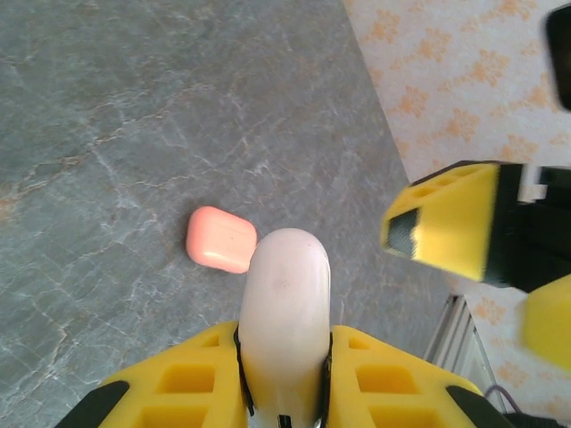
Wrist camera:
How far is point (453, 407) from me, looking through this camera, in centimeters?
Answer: 5.7 cm.
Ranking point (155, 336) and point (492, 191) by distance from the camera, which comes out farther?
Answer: Point (155, 336).
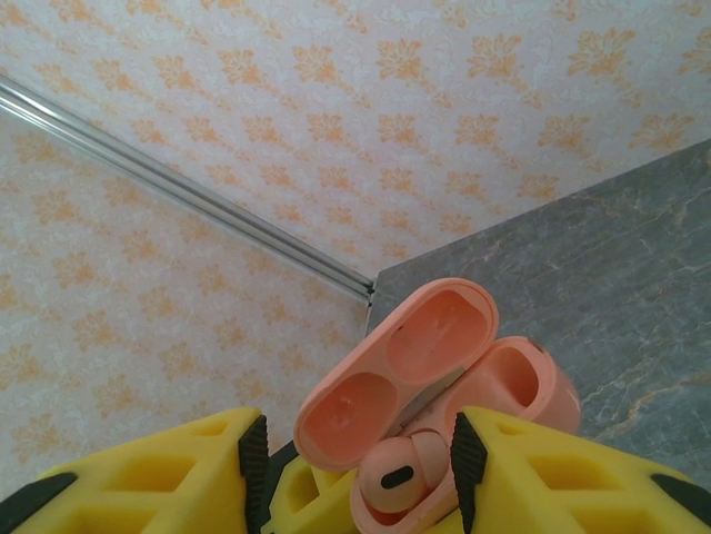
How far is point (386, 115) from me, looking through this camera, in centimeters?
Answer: 51.9 cm.
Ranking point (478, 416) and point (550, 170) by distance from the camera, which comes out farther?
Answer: Point (550, 170).
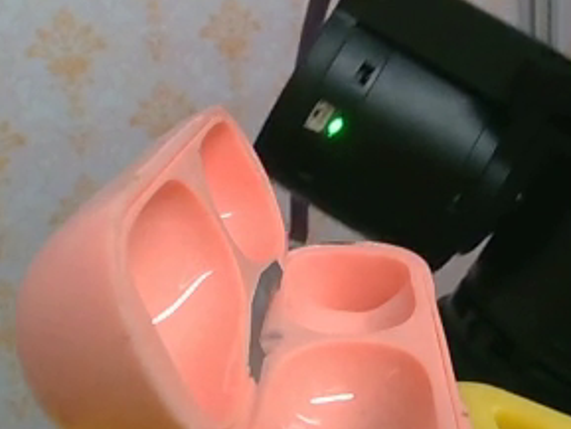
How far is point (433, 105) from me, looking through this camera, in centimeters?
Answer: 18.9 cm.
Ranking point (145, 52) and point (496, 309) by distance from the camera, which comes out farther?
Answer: Point (145, 52).
